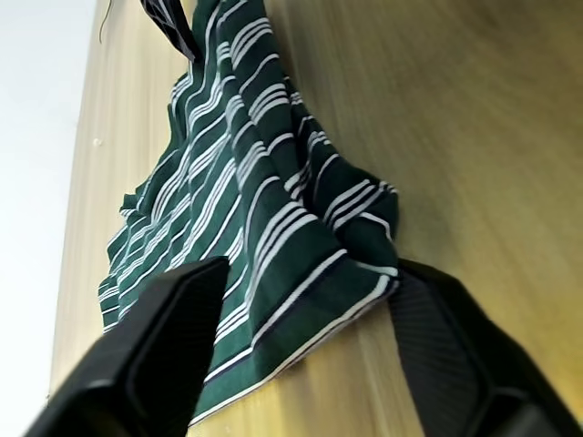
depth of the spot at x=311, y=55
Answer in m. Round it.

0.14 m

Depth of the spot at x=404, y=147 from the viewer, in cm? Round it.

10 cm

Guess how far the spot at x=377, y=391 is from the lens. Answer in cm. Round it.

9 cm

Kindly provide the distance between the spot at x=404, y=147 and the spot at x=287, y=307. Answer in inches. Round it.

3 in

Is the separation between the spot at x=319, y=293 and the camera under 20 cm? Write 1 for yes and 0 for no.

1

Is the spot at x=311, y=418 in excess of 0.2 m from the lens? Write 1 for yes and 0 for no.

0

